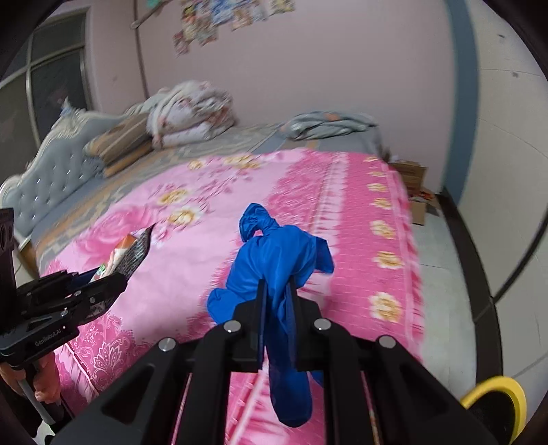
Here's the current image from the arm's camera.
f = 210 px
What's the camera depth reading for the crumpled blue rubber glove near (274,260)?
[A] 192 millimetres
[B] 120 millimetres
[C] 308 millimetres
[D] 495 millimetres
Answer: [B] 120 millimetres
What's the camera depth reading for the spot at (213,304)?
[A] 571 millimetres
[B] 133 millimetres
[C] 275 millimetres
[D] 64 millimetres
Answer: [B] 133 millimetres
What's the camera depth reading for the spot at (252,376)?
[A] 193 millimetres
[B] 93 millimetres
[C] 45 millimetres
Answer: [A] 193 millimetres
